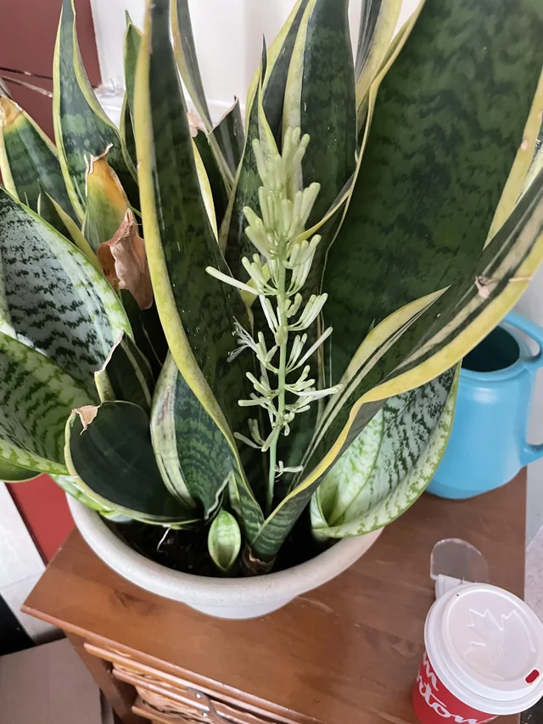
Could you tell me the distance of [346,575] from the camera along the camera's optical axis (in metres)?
0.46

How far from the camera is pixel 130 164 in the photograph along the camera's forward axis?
35cm

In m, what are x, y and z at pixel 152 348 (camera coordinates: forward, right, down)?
(0.34, -0.07, -0.01)

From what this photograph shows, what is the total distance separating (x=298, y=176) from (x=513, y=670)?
313mm

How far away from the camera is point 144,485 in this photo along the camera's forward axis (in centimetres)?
33

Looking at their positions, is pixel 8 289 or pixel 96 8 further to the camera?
pixel 96 8

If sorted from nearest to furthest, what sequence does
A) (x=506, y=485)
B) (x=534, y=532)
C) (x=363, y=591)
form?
1. (x=363, y=591)
2. (x=506, y=485)
3. (x=534, y=532)

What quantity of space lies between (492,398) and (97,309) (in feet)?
0.96

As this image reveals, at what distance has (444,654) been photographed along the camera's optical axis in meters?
0.35

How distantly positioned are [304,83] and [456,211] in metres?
0.09

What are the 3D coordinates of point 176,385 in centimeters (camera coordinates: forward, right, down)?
(30, -5, 1)

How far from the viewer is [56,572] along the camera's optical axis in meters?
0.45

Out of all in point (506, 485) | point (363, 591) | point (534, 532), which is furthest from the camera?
point (534, 532)

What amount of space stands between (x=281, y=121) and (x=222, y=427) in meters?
0.15

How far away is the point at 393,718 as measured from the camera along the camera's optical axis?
0.38 metres

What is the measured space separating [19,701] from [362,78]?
2.83ft

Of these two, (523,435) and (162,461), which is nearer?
(162,461)

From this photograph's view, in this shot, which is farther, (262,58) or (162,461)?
(162,461)

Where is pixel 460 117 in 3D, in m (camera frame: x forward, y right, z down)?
(0.24, 0.08, -0.10)

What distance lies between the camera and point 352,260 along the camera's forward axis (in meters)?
0.28

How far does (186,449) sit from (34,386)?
85mm

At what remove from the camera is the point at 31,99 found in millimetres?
486

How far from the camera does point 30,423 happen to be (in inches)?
11.4
